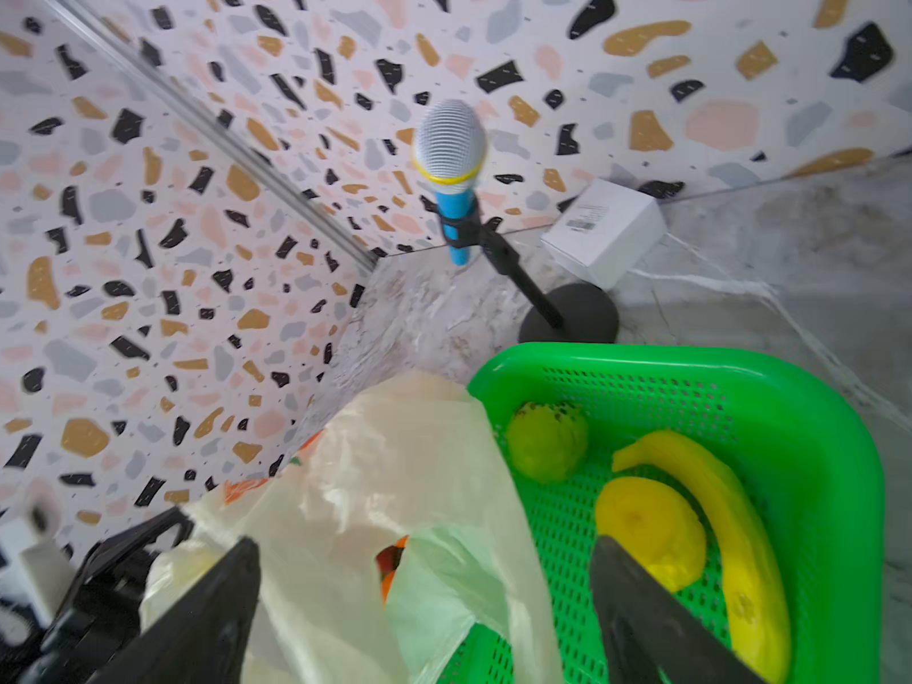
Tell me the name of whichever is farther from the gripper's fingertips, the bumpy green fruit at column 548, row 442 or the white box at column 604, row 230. white box
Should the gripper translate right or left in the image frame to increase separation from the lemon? left
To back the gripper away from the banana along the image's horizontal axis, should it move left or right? left
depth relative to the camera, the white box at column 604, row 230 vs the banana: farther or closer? farther
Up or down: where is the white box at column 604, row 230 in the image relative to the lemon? up
